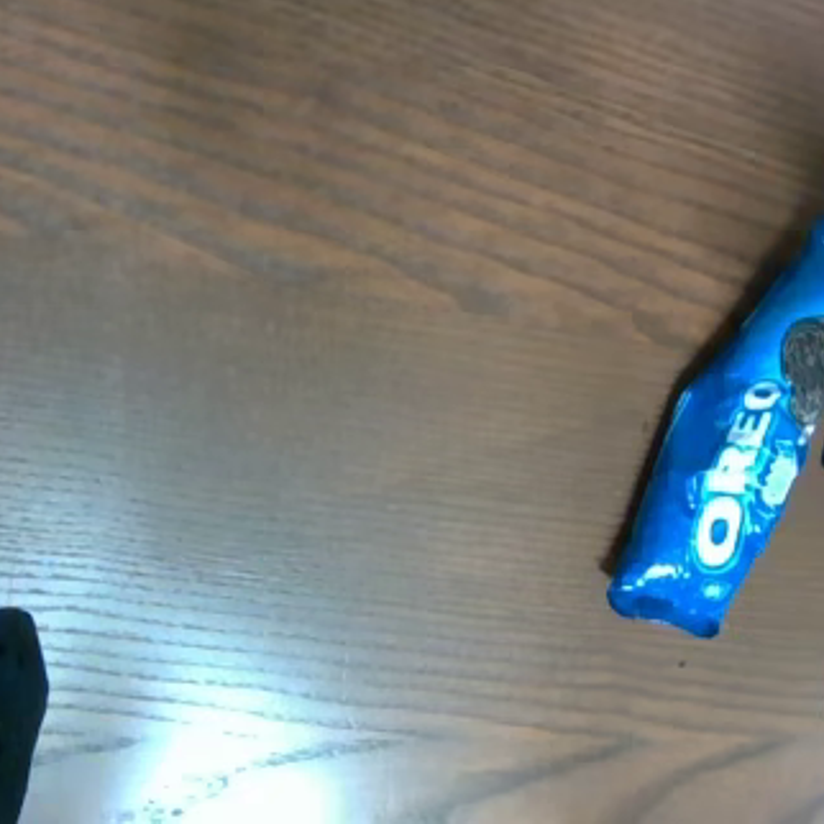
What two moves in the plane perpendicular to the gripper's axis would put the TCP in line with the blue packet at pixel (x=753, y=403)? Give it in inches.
5.2in right and 3.7in down
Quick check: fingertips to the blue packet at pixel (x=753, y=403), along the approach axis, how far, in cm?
23.3cm
